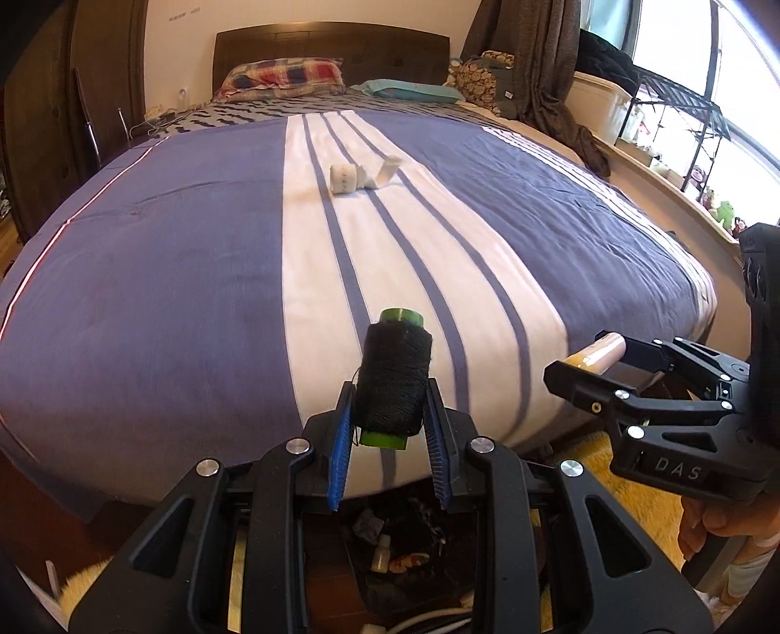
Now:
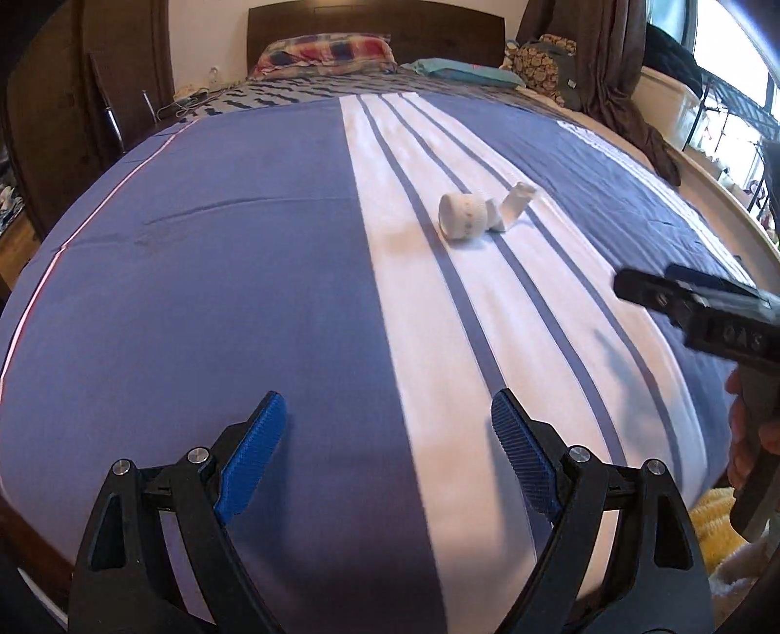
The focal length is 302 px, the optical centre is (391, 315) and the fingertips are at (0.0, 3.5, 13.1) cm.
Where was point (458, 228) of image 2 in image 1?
[338, 184]
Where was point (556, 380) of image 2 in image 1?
[391, 259]
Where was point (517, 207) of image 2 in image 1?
[389, 173]
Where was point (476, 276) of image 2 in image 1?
[346, 209]
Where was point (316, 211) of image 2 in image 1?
[252, 187]
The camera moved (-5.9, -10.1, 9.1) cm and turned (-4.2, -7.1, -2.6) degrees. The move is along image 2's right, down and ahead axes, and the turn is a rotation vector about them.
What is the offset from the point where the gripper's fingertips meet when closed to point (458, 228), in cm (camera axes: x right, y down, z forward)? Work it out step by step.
In image 1: (338, 184)
Lens distortion: too large to triangulate
Estimated depth ≈ 19.4 cm
Right of the camera ≈ 4.5 cm
Down from the camera ≈ -5.8 cm
From the fingertips = (right, down, depth) - fingertips = (4.5, -5.8, 19.4) - (0.0, 3.5, 13.1) = (4.5, -9.3, 6.3) cm
If I closed now, would that point be between the fingertips? no
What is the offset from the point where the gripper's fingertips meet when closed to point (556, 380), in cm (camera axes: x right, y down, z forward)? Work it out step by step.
In image 1: (391, 259)
Lens distortion: too large to triangulate
Estimated depth ≈ 13.8 cm
Right of the camera ≈ 8.6 cm
Down from the camera ≈ 3.4 cm
From the fingertips = (right, down, depth) - fingertips = (8.6, 3.4, 13.8) - (0.0, 3.5, 13.1) = (8.6, -0.1, 0.7) cm
If I closed now, would that point be between the fingertips? no
